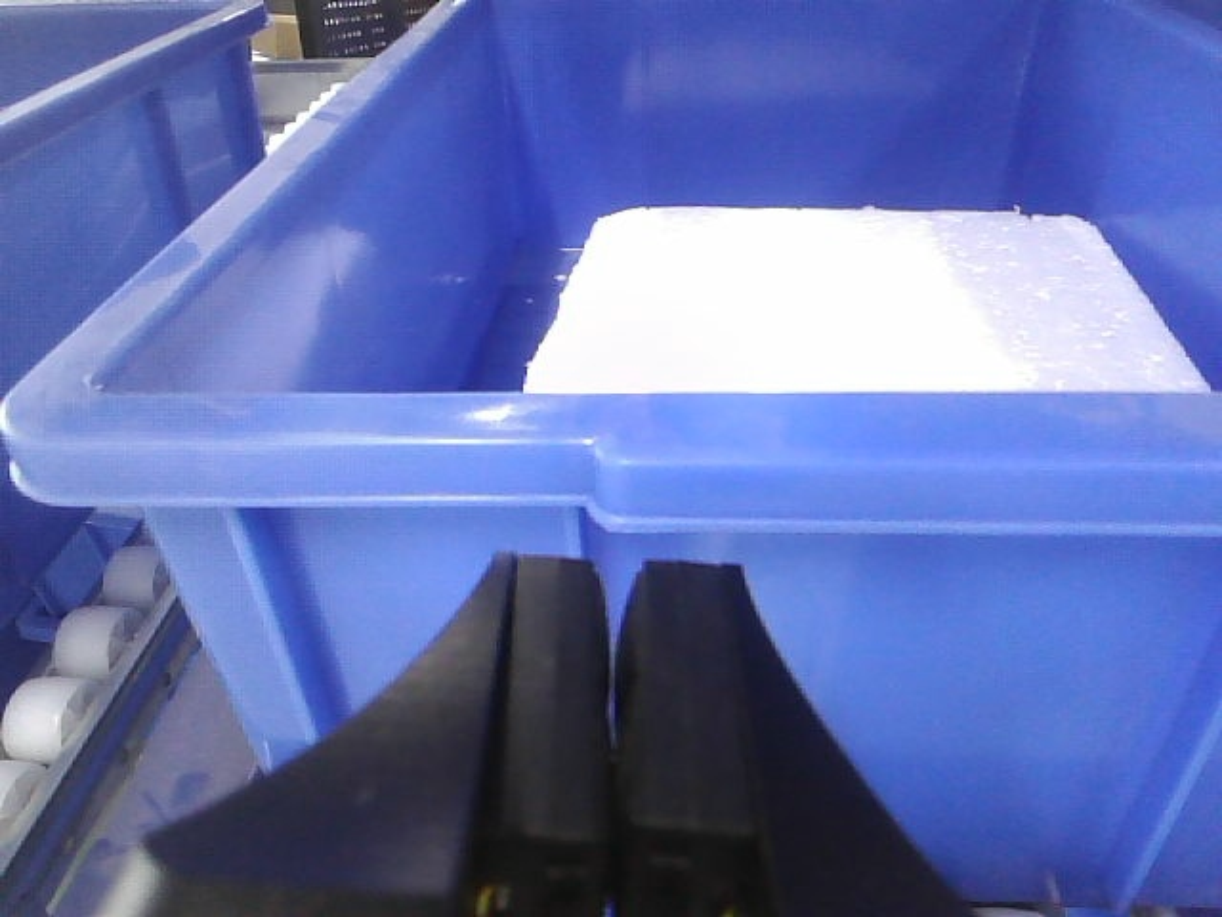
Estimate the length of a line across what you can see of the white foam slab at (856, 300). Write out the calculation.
Real span ≈ 24.2 cm
Endpoints: (560, 300), (1148, 300)
Apparent span = 1148 - 560 = 588 px
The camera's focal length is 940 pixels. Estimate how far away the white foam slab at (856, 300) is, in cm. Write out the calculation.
Distance from the camera = focal length · real span / apparent span = 940 · 24.2 / 588 = 38.7 cm
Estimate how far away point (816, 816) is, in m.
0.08
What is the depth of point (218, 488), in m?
0.17
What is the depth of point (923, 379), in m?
0.34
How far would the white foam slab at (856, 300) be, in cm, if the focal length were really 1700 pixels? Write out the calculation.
Distance from the camera = focal length · real span / apparent span = 1700 · 24.2 / 588 = 70.0 cm
